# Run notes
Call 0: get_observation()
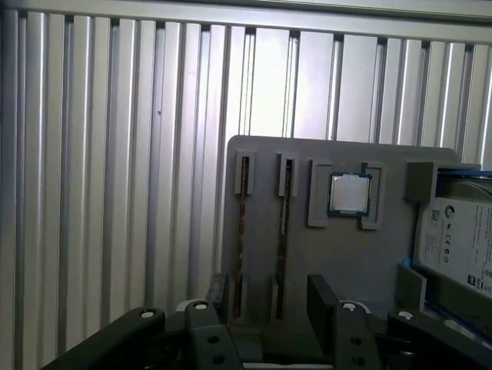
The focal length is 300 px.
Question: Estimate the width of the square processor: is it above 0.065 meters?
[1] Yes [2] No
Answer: 2

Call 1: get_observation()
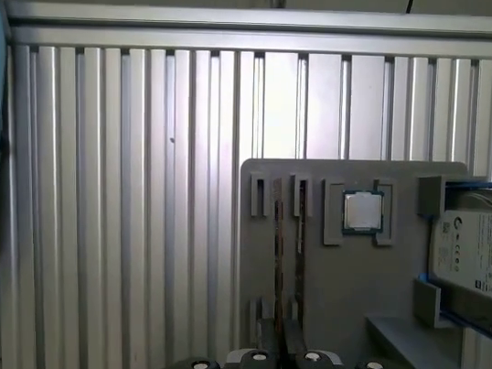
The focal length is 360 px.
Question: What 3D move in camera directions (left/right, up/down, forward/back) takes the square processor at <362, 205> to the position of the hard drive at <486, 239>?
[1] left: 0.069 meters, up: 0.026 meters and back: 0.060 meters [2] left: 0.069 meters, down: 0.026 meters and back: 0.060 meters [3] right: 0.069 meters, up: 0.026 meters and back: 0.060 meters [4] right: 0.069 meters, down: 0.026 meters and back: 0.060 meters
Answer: 4

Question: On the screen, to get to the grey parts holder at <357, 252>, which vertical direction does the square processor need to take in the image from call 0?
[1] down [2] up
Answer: 1

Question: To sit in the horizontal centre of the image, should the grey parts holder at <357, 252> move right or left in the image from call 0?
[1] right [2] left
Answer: 2

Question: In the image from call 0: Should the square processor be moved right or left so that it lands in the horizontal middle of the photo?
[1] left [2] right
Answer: 1

